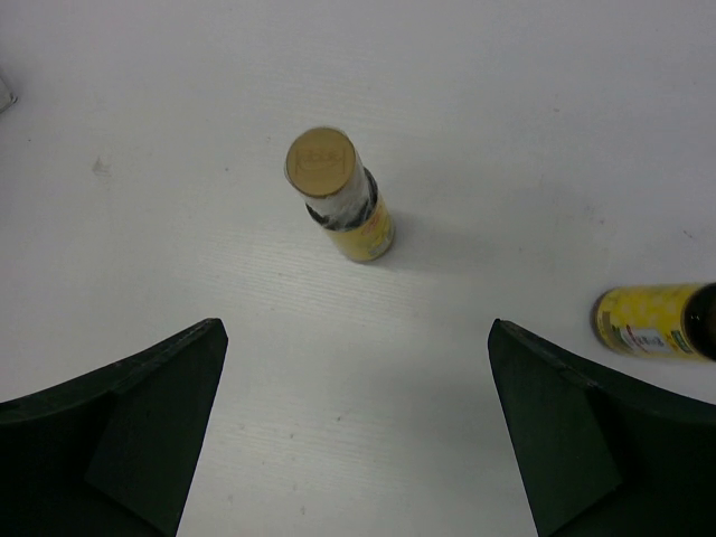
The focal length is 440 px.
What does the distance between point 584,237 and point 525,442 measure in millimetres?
223

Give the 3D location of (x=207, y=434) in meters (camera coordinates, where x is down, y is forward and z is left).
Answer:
(0.121, 0.315, 0.105)

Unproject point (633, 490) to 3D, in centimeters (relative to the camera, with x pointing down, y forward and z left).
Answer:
(3.5, 6.9, -4.4)

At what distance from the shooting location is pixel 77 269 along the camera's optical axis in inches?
13.51

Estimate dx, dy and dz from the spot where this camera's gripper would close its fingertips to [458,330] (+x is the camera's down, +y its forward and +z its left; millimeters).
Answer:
(23, 152, -71)

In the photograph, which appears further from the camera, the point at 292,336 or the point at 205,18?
the point at 205,18

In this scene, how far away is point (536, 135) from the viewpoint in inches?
12.15

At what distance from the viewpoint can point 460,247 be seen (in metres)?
0.307

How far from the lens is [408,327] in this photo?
30.5 cm

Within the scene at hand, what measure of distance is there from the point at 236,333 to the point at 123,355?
0.298 ft

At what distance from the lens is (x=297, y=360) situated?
0.313m

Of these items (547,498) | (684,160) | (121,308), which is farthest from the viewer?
(121,308)

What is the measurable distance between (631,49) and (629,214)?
0.118 m

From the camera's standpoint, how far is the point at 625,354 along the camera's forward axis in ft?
0.936

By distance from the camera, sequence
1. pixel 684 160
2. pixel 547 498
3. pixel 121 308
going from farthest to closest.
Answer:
pixel 121 308 → pixel 684 160 → pixel 547 498

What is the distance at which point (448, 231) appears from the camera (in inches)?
12.18

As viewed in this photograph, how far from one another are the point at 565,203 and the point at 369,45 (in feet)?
0.607

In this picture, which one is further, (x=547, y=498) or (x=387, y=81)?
(x=387, y=81)

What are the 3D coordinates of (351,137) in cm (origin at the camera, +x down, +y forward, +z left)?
(-9.6, 32.6, 0.2)

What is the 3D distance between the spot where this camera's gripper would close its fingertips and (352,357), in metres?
0.164

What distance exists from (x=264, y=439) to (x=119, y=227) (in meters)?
0.197

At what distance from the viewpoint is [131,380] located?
0.301 ft

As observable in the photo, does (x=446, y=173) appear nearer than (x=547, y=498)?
No

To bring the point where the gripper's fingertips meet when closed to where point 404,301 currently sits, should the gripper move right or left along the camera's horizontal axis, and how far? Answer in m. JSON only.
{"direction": "right", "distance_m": 0.035}

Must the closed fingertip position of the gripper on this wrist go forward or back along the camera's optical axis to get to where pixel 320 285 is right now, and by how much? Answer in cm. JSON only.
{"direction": "forward", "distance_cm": 16.7}

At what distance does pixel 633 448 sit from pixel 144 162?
1.196ft

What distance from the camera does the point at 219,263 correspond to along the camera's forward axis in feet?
1.077
